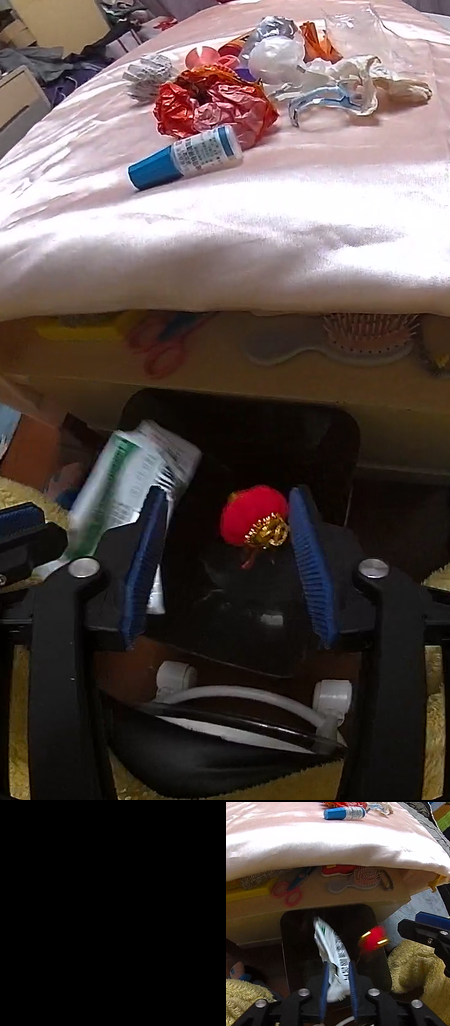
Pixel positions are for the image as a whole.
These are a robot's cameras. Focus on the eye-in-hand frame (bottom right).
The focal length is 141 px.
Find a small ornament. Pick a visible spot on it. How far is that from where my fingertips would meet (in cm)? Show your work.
Where the fingertips would meet: pixel (339, 967), depth ≈ 13.1 cm
Small ornament: pixel (374, 939), depth ≈ 20.3 cm
Forward = object depth - fingertip depth = 20.3 - 13.1 = 7.2 cm
Right of the fingertips ≈ 5.0 cm
Down from the fingertips ≈ -2.1 cm
Straight-line distance = √(forward² + right² + down²) = √(7.2² + 5.0² + (-2.1)²) = 9.0 cm
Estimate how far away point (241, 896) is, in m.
0.227
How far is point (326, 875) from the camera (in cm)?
28.8
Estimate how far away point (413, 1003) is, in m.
0.064
